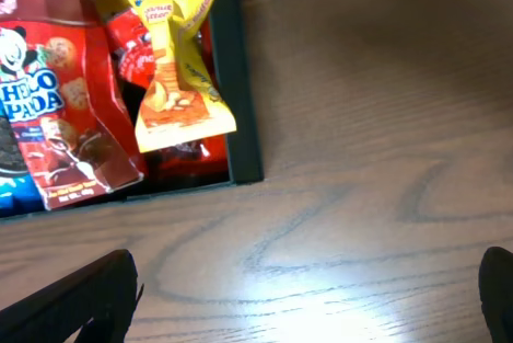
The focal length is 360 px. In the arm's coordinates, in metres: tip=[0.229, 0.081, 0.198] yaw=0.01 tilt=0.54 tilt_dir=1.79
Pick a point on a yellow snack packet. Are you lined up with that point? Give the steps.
Yellow snack packet: pixel (186, 114)
Going straight down, the gripper lands at: (335, 212)
Offset right in the picture ≈ -0.086 m
Offset up in the picture ≈ 0.067 m
Picture right, in the arm's axes = (cos(yaw), sin(yaw)) = (cos(0.01), sin(0.01)) = (1.000, 0.010)
Picture up, in the arm's axes = (-sin(yaw), cos(yaw)) = (-0.010, 1.000)
Move = offset right × picture right + offset up × picture up = -0.086 × (1.000, 0.010) + 0.067 × (-0.010, 1.000) = (-0.087, 0.066) m
New position = tip + move = (0.229, 0.081) + (-0.087, 0.066) = (0.142, 0.147) m
Distance to move = √((-0.087)² + 0.066²) = 0.109 m
Lined up (within 0.02 m)? 0.109 ≥ 0.02, so no
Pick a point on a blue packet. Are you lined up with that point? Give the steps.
Blue packet: pixel (11, 192)
Going straight down, the gripper lands at: (335, 212)
Offset right in the picture ≈ -0.216 m
Offset up in the picture ≈ 0.018 m
Picture right, in the arm's axes = (cos(yaw), sin(yaw)) = (cos(0.01), sin(0.01)) = (1.000, 0.010)
Picture up, in the arm's axes = (-sin(yaw), cos(yaw)) = (-0.010, 1.000)
Move = offset right × picture right + offset up × picture up = -0.216 × (1.000, 0.010) + 0.018 × (-0.010, 1.000) = (-0.216, 0.016) m
New position = tip + move = (0.229, 0.081) + (-0.216, 0.016) = (0.013, 0.097) m
Distance to move = √((-0.216)² + 0.016²) = 0.217 m
Lined up (within 0.02 m)? 0.217 ≥ 0.02, so no
